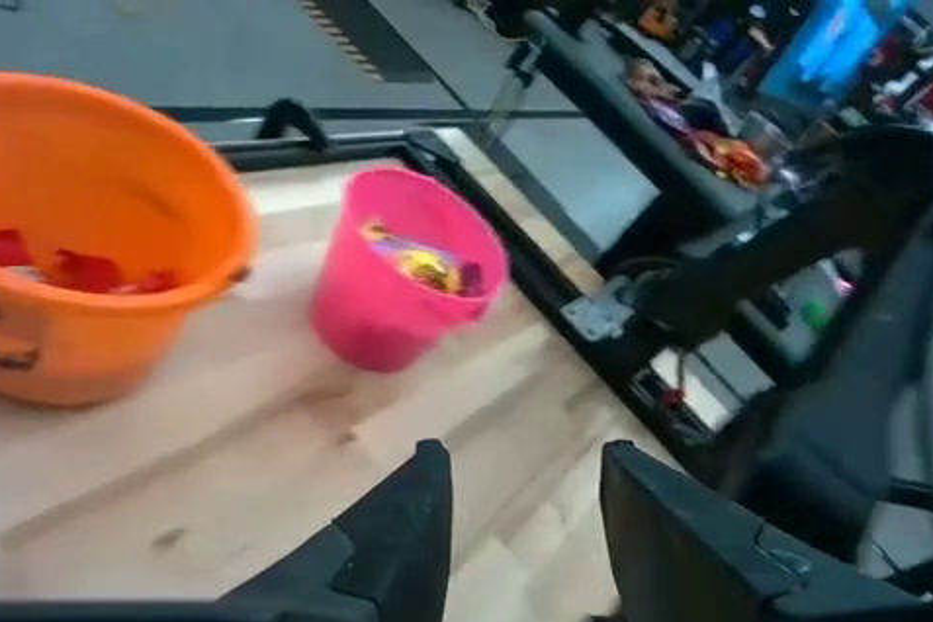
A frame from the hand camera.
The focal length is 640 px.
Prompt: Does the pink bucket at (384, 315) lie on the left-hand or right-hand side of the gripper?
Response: The pink bucket at (384, 315)? left.

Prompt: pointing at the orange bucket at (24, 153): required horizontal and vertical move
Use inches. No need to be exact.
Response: I'd say 10 in to the left and 2 in up.

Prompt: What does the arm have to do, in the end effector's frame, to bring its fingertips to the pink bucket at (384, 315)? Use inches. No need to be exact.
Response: In the end effector's own frame, reaching the pink bucket at (384, 315) takes a move of 3 in to the left, 3 in down and 14 in forward.

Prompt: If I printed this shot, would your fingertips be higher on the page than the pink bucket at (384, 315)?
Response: No.

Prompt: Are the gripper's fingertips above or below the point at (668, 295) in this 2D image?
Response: The gripper's fingertips appear below the point at (668, 295) in the 2D image.

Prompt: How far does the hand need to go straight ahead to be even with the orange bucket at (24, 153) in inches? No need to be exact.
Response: Still 11 in.

